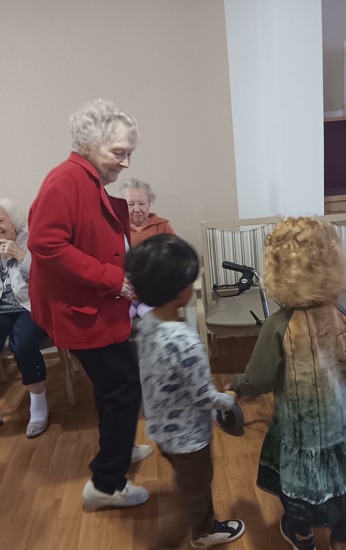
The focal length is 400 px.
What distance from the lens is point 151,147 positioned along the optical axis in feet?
8.91

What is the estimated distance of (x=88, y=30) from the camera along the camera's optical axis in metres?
2.52

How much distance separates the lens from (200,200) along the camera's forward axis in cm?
281

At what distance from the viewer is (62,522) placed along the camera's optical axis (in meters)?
1.54

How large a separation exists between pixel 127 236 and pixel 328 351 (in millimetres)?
804

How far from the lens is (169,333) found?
1002 millimetres

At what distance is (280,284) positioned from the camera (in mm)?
1027

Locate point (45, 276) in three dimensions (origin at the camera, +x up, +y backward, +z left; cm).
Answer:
(0, -131, 42)

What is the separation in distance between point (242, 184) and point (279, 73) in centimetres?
76

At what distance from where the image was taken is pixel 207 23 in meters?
2.56

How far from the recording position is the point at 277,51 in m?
2.21

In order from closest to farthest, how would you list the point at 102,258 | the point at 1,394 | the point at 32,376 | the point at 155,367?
1. the point at 155,367
2. the point at 102,258
3. the point at 32,376
4. the point at 1,394

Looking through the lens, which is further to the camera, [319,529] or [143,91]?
[143,91]

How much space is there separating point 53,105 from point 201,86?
98cm

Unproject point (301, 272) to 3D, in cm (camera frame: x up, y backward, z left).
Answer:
(1, -99, -32)

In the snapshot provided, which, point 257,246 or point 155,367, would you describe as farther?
point 257,246

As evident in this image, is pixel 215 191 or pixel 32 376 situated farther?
pixel 215 191

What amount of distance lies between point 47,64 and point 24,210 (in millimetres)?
944

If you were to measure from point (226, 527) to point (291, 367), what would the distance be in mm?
716

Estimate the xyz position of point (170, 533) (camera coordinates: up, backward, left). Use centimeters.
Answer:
(-78, -121, 1)

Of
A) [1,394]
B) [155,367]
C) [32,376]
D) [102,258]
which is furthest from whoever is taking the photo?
[1,394]

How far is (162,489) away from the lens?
1.65m

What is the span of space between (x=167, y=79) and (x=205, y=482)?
239 centimetres
